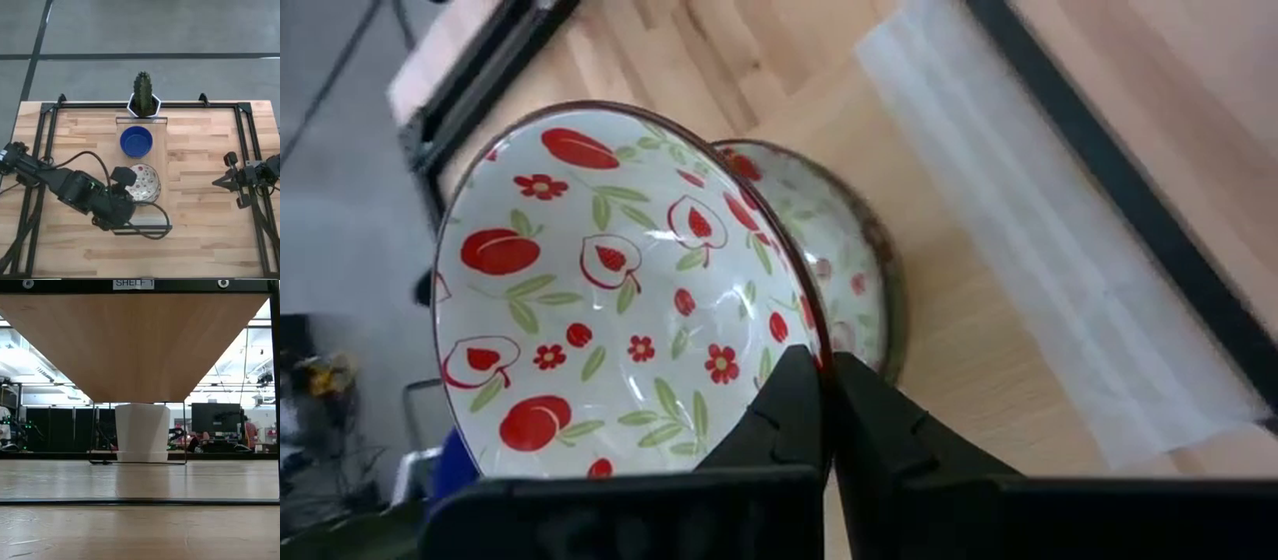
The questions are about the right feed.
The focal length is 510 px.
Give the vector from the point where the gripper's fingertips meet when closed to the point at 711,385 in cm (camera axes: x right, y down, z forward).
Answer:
(-3.0, 0.9, 3.3)

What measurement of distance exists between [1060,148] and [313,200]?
2.937 meters

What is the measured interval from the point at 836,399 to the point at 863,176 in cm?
15.2

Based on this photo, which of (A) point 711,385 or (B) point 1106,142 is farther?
(B) point 1106,142

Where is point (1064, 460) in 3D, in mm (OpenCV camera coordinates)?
(100, 62, 179)

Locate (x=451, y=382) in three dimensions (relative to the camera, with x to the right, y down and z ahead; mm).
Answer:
(-93, 27, 139)

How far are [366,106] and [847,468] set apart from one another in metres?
2.623

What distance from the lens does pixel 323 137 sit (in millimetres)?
2146

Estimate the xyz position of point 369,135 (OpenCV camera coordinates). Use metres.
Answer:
(-1.619, -0.586, 1.954)

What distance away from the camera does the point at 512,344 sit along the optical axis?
5.83 inches

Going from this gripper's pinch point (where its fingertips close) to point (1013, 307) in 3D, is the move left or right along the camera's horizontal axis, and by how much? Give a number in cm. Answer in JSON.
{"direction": "right", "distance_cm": 7.7}

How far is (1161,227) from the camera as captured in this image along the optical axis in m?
0.172

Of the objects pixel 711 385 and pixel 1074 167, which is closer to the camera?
pixel 711 385

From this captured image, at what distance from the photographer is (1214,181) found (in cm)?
30.3

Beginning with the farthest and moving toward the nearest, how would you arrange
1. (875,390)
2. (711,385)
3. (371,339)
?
(371,339) → (711,385) → (875,390)

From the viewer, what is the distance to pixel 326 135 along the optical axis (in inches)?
83.92

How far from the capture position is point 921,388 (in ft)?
0.679

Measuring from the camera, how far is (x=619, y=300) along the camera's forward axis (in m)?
0.152

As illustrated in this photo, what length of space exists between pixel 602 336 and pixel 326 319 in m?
2.595

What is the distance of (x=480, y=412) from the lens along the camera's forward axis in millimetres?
141

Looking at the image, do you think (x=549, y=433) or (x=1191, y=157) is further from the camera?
(x=1191, y=157)

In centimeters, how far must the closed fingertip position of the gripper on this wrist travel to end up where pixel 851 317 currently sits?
8.6

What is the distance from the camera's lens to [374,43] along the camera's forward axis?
1.958 m

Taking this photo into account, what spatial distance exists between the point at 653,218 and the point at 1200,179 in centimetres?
34.1

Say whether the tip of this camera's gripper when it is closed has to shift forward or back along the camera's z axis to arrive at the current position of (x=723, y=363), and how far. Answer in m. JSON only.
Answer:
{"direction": "forward", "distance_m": 0.032}

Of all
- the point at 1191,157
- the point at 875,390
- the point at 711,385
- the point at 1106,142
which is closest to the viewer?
the point at 875,390

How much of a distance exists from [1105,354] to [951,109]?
0.361 ft
